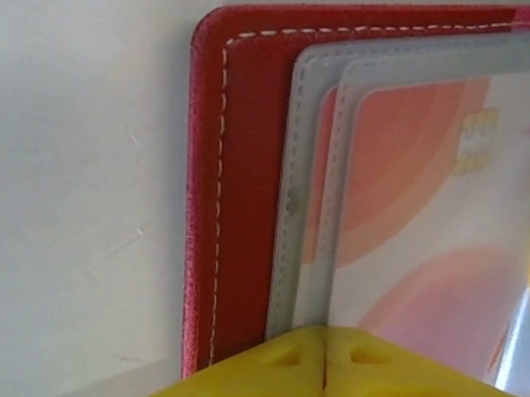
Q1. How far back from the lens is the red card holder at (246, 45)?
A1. 2.8in

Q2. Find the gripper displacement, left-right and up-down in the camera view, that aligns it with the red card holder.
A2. left by 0.4in; up by 2.1in

